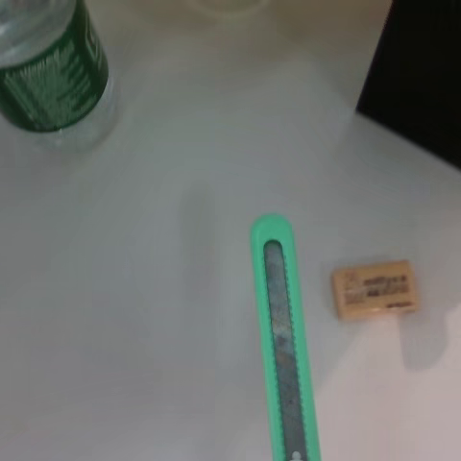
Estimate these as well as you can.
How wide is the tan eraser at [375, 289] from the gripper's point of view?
Just about 22 mm.
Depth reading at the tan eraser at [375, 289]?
I'd say 253 mm.
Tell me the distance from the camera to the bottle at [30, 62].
Roughly 229 mm.
